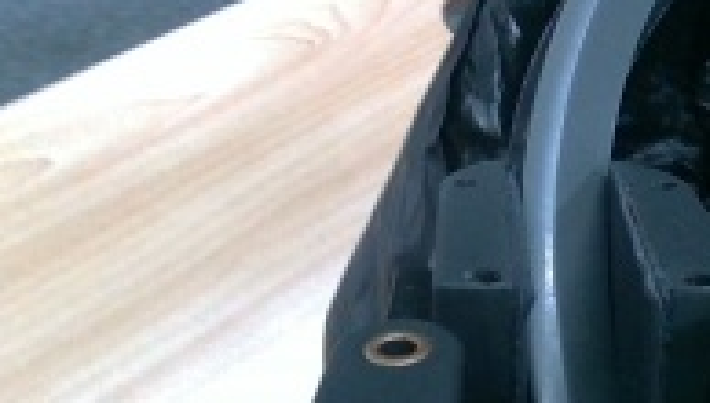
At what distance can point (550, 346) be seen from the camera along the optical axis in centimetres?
9.0

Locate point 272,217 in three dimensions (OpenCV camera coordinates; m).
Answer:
(-0.040, 0.009, 0.430)

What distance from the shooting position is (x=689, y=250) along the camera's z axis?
81mm

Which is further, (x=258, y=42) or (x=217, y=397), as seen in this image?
(x=258, y=42)

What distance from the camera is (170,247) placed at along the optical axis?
0.419 meters

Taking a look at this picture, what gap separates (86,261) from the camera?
414mm

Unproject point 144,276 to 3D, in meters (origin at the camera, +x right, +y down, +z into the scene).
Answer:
(-0.099, 0.037, 0.411)

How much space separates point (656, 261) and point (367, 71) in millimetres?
412

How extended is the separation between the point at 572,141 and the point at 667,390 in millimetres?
39

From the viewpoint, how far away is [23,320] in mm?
398

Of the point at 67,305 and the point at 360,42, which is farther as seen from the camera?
the point at 360,42

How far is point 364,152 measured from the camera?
45.3cm

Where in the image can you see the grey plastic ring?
[569,148]

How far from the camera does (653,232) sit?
3.34 inches

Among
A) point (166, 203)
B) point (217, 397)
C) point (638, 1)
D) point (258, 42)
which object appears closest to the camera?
point (638, 1)

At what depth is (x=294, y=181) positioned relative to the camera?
1.450 ft

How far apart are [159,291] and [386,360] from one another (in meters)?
0.348

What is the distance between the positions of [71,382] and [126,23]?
3.318 feet
